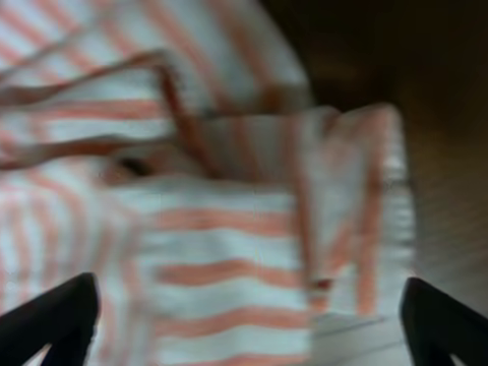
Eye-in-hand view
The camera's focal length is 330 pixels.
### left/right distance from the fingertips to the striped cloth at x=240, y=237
That's 0.4 centimetres left.

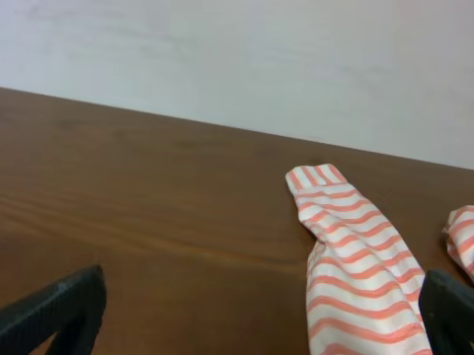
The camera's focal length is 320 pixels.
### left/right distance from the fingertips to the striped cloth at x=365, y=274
That's 10.2 centimetres right.

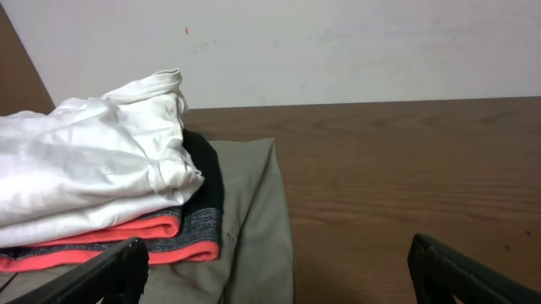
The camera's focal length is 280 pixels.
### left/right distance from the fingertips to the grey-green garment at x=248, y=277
That's 2.2 centimetres left.

